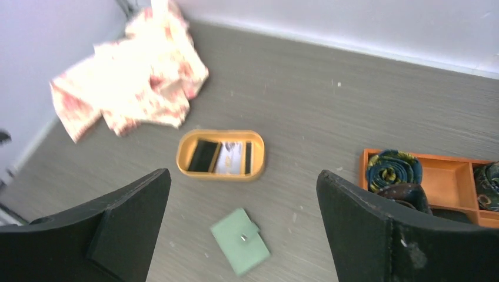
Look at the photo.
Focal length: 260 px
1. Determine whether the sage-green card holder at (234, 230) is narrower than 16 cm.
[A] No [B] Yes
[B]
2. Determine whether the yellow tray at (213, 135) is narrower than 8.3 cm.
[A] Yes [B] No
[B]
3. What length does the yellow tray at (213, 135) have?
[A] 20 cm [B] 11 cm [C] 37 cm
[A]
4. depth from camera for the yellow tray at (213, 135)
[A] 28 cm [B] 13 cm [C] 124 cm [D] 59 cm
[D]
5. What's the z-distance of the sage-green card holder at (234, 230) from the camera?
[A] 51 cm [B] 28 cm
[A]
